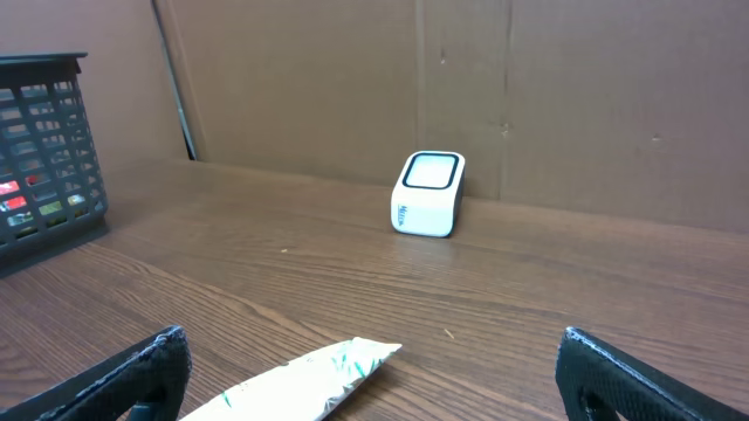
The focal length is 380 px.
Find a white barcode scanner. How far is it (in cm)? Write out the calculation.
Position in the image: (427, 192)
Endpoints: (395, 188), (461, 196)
Size in the image = √((461 − 395)² + (196 − 188)²) = 66 px
Real size ≈ 9.3 cm
Distance = focal length × real size ÷ size in the image = 380 × 9.3 ÷ 66 = 53.5 cm
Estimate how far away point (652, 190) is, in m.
0.517
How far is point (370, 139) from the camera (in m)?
0.729
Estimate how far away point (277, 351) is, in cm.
35.7
